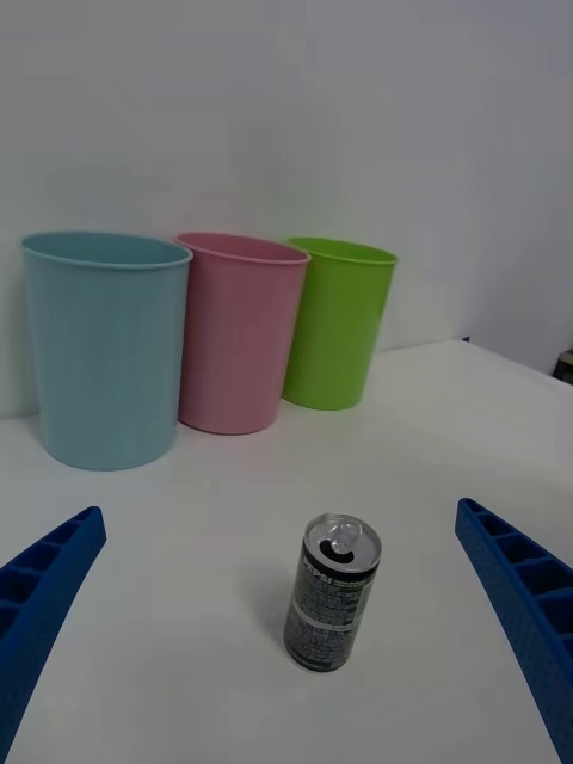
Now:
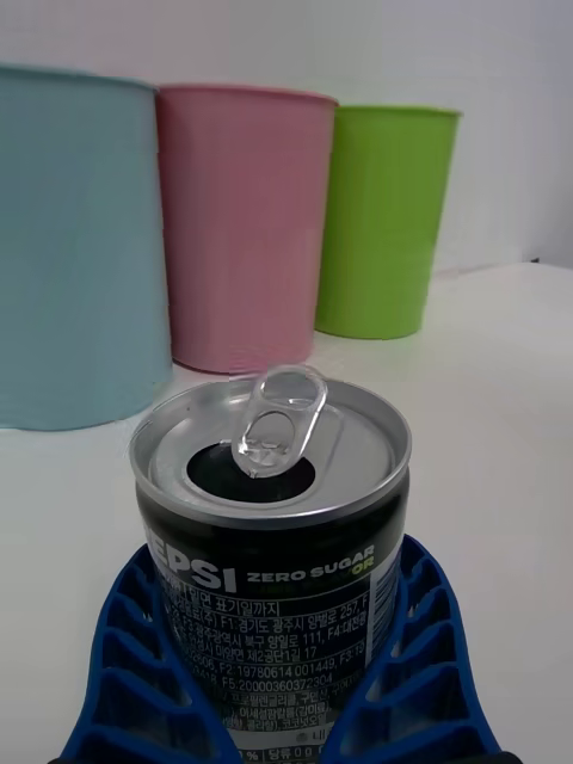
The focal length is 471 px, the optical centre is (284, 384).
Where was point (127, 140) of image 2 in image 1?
[173, 296]
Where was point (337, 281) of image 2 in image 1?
[302, 366]
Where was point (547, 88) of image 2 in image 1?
[477, 215]
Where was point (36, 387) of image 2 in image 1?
[94, 443]
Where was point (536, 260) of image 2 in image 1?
[467, 339]
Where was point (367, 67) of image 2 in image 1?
[337, 206]
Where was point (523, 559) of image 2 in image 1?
[389, 574]
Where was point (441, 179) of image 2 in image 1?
[380, 303]
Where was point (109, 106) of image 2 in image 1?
[166, 281]
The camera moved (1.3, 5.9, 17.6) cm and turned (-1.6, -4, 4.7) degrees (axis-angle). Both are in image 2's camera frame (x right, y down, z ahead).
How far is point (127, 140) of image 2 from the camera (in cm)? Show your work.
Match in image 1: (173, 296)
Lens distortion: small
With the camera's turn undone = (173, 296) rotated by (1.6, 4, -4.7) degrees = (199, 292)
Shift in y = 292 - 140 = 152 px
Pixels from centre = 292 - 384 = -92 px
Depth = (focal length · move down - pixels from centre · move ahead) / shift = (471 · 5.9 - (-92) · 17.6) / 152 = (2778.9 - (-1619.2)) / 152 = 4398.1 / 152 = 28.9 cm
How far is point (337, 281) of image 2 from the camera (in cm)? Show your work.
Match in image 1: (302, 366)
Lens distortion: small
With the camera's turn undone = (302, 366) rotated by (1.6, 4, -4.7) degrees = (333, 350)
Shift in y = 350 - 281 = 69 px
Pixels from centre = 350 - 384 = -34 px
Depth = (focal length · move down - pixels from centre · move ahead) / shift = (471 · 5.9 - (-34) · 17.6) / 69 = (2778.9 - (-598.4)) / 69 = 3377.3 / 69 = 48.9 cm
